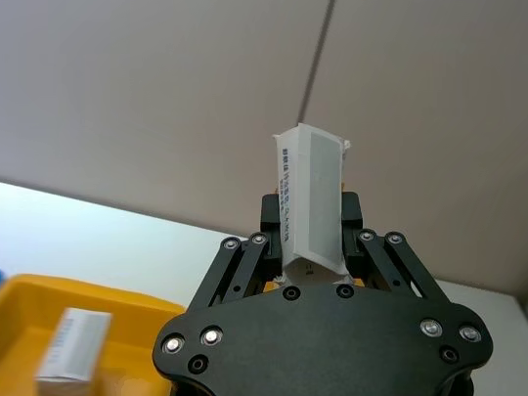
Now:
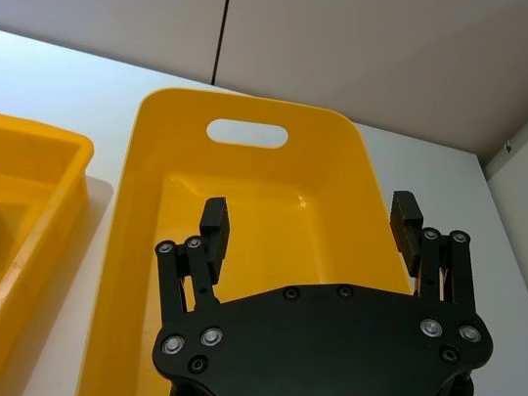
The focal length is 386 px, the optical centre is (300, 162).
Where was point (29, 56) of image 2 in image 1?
[123, 226]
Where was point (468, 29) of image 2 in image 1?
[490, 193]
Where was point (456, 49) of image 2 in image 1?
[481, 208]
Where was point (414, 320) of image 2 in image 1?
on the gripper
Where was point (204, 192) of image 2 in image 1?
hidden
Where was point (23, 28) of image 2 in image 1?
[118, 201]
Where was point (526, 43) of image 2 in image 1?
out of view
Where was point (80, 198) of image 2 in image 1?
hidden
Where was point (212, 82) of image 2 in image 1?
hidden
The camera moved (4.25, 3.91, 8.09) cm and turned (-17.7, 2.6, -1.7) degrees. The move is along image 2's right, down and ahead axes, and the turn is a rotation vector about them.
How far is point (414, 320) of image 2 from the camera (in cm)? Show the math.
Match in image 1: it moves with the camera, so can't triangulate
Estimated depth ≈ 11.1 cm
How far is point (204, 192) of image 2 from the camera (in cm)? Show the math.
Match in image 1: hidden, so can't triangulate
Estimated depth ≈ 40.1 cm
